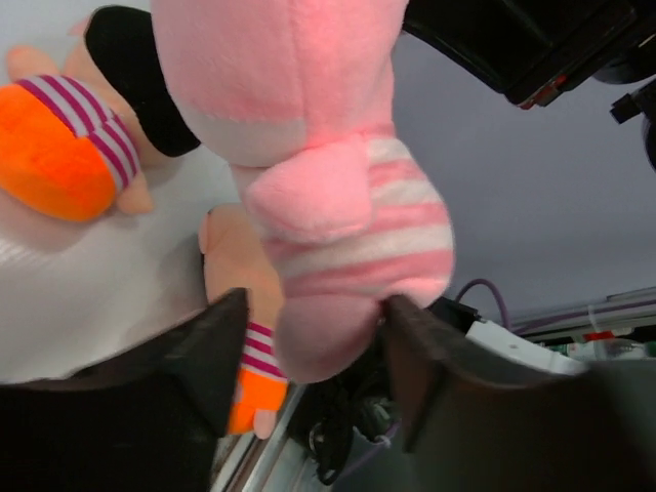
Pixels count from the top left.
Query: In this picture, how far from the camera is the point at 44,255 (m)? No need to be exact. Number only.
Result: 0.27
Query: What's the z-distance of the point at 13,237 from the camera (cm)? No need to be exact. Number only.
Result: 26
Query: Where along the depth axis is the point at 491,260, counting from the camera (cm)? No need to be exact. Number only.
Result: 64
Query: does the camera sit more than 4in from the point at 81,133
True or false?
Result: true
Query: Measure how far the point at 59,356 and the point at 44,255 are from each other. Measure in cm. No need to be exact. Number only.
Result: 7
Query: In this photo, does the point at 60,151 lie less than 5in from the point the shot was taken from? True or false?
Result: false
